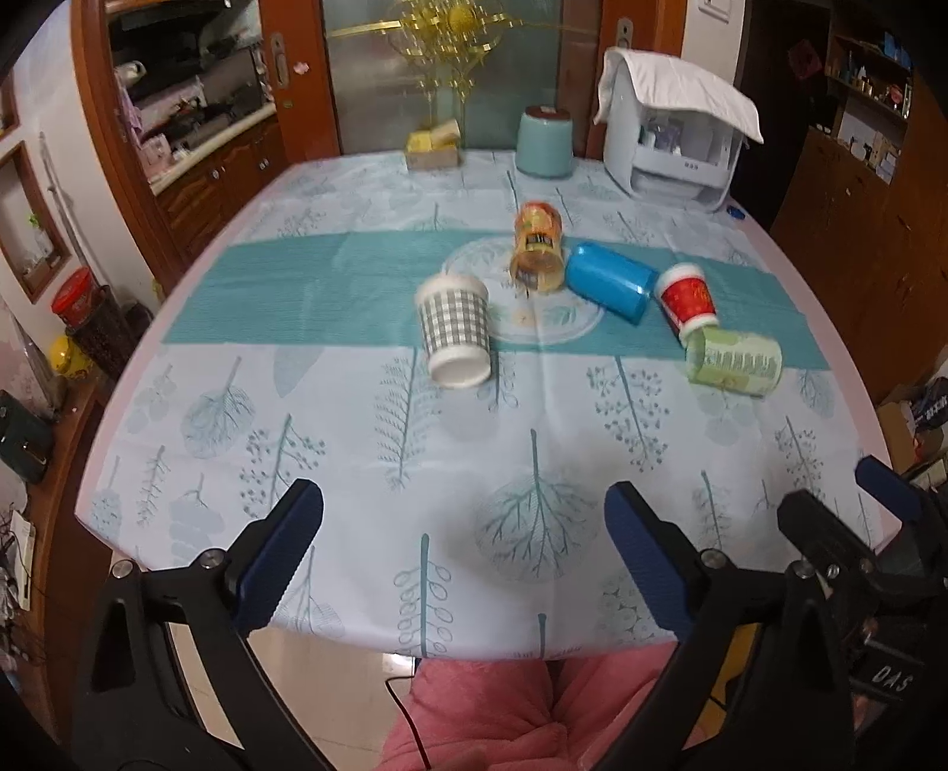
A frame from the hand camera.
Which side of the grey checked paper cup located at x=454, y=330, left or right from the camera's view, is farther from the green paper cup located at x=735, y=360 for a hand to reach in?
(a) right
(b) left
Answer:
(b) left
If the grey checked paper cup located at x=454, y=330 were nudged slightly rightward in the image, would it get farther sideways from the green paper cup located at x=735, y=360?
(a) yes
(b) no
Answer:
(b) no
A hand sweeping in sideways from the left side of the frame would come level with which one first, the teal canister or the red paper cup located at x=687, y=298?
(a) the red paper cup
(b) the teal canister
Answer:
(b) the teal canister
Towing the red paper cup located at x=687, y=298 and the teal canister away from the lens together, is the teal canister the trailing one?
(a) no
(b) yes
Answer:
(a) no
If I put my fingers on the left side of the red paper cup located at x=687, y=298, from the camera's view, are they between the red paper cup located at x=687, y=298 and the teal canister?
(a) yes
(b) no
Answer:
(a) yes
